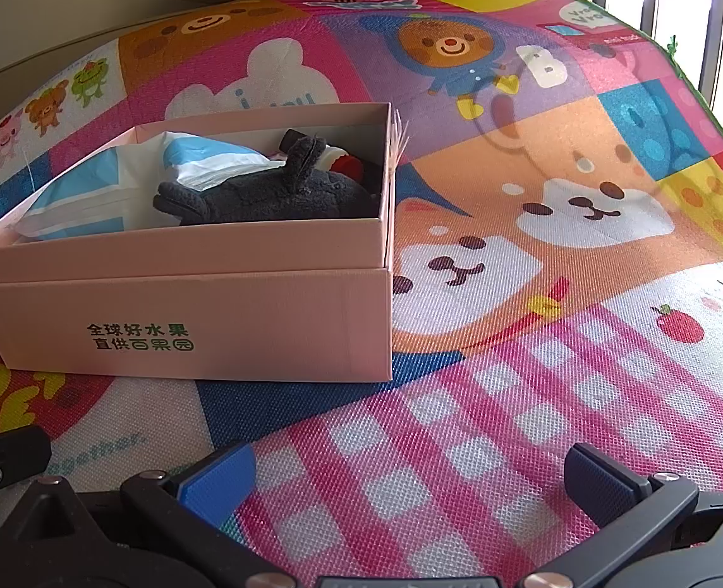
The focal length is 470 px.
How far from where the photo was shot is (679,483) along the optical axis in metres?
0.074

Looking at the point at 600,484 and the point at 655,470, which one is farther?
the point at 655,470

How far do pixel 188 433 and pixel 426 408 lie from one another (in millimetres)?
91

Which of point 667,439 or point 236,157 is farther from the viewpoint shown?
point 236,157

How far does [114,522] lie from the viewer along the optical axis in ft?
0.259

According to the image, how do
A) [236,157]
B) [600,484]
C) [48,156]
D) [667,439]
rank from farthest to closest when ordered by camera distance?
[48,156], [236,157], [667,439], [600,484]

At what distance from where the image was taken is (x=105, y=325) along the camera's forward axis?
171 mm

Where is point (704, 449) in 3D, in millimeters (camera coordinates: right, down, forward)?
(130, 57, 137)

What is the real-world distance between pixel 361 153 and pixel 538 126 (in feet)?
0.549

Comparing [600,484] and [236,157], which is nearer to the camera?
[600,484]

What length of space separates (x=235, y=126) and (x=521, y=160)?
8.82 inches

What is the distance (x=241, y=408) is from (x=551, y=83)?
1.214 ft

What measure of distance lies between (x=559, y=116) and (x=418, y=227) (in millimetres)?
192

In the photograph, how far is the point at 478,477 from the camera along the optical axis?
0.142 metres

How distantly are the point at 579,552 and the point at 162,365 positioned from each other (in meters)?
0.168

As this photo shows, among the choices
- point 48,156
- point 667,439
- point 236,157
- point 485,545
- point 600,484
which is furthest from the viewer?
point 48,156

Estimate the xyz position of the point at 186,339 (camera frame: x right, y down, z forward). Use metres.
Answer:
(-0.067, 0.016, 0.171)

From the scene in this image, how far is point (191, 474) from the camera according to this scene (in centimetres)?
9.8

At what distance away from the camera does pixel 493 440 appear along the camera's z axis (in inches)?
6.07

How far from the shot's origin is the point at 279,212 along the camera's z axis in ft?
0.554

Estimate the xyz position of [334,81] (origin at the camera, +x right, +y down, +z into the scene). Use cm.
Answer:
(-2.6, -17.9, 36.9)

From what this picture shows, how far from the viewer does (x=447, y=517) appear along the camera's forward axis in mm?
130

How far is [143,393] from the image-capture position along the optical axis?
0.182m
